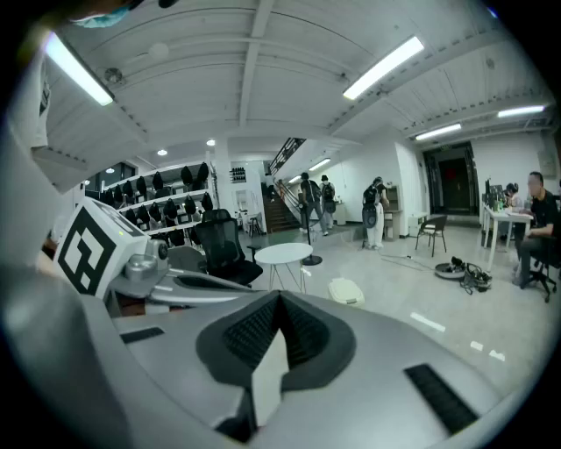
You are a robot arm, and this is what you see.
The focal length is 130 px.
[INFO] larger camera distance the bin @ (346, 290) or point (342, 139): point (342, 139)
[INFO] larger camera distance point (383, 195) or point (292, 246): point (383, 195)
[INFO] larger camera distance point (238, 258) or point (384, 169): point (384, 169)
[INFO] larger camera distance point (318, 179) or point (229, 131): point (318, 179)
[INFO] 3D distance between the bin @ (346, 290) and point (383, 195): 2.4 m
[INFO] distance from point (384, 169) to point (238, 258): 3.8 m
[INFO] point (292, 246) distance from point (318, 179): 4.9 m
